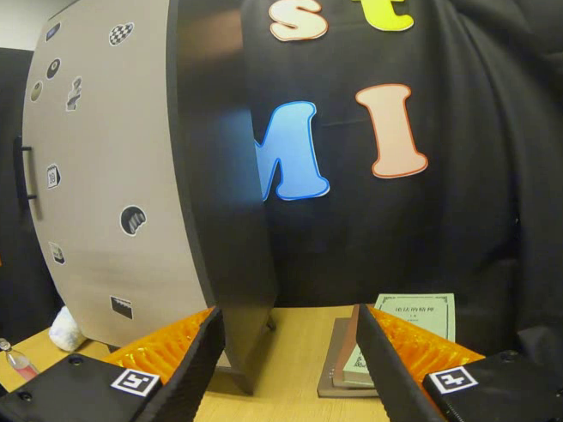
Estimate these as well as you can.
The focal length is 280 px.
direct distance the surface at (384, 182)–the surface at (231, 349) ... 608 mm
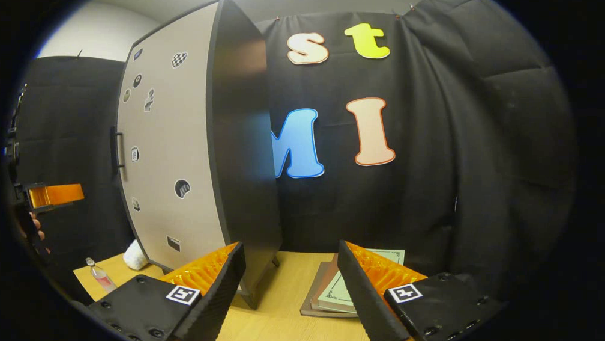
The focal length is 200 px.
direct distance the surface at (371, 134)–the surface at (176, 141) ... 670 mm
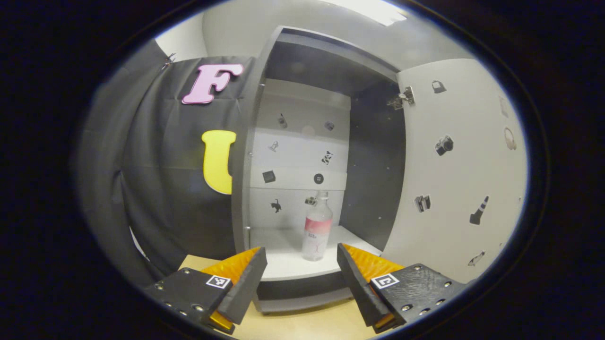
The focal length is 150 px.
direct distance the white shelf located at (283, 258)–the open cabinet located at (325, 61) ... 588 mm
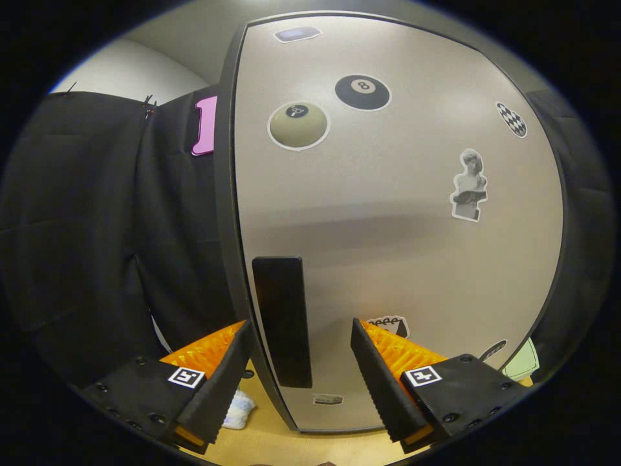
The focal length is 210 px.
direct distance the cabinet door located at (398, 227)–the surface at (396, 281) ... 46 mm
